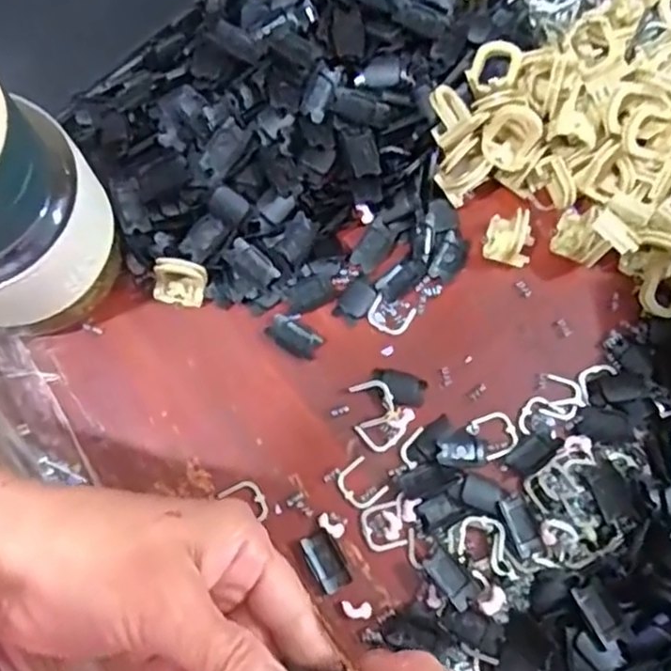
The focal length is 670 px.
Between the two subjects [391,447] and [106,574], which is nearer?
[106,574]

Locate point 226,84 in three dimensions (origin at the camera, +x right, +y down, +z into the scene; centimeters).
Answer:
(-4.6, -10.6, 28.5)

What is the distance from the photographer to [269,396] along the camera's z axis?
0.292 metres

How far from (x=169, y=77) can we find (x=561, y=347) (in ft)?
0.680

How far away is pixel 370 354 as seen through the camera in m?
0.297

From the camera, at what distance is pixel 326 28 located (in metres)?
0.291

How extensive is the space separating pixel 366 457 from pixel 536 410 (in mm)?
77

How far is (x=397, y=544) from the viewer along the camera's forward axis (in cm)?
27.6

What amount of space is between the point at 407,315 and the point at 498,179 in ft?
0.255

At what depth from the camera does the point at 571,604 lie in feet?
0.846

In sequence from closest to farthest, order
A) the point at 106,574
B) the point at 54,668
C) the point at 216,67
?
1. the point at 106,574
2. the point at 54,668
3. the point at 216,67

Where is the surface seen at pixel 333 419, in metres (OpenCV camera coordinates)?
(-0.001, 0.036, 0.289)

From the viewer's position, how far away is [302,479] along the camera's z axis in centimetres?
28.2

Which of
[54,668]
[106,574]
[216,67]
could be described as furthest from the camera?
[216,67]

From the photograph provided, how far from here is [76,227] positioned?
0.237m

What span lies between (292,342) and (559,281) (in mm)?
126

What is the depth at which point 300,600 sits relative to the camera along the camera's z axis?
232 mm

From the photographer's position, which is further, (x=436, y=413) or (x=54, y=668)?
(x=436, y=413)

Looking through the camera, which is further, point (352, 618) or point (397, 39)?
point (397, 39)

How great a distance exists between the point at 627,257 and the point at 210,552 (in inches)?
8.73

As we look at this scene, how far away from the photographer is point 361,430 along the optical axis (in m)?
0.287

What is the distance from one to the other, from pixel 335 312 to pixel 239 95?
3.99 inches

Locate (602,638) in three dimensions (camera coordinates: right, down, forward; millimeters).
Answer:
(100, 114, 248)
